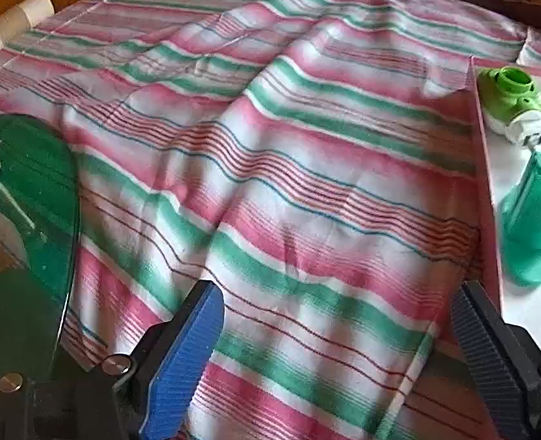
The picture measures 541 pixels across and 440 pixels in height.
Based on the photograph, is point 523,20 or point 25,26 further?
point 25,26

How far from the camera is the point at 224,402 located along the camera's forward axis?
6.84 inches

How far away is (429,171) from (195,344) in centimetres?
20.7

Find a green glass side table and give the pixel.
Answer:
(23,178)

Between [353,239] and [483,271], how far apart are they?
0.076 metres

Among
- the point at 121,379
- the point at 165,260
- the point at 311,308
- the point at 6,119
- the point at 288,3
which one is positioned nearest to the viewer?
the point at 121,379

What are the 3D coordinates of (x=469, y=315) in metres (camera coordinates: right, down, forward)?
(0.052, 0.027, 0.095)

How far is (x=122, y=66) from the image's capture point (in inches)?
15.53

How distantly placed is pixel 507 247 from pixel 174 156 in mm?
230

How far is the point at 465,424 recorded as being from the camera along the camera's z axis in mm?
147

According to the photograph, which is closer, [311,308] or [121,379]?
[121,379]

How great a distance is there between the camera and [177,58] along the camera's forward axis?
0.391 m

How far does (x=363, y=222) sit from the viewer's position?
0.232 m

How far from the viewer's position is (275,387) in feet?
0.567

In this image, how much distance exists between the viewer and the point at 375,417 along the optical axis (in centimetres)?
15.4

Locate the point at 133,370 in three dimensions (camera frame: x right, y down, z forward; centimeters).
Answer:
(-3.1, 3.3, 8.0)

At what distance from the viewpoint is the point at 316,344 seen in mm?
183

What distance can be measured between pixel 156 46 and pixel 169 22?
84 mm
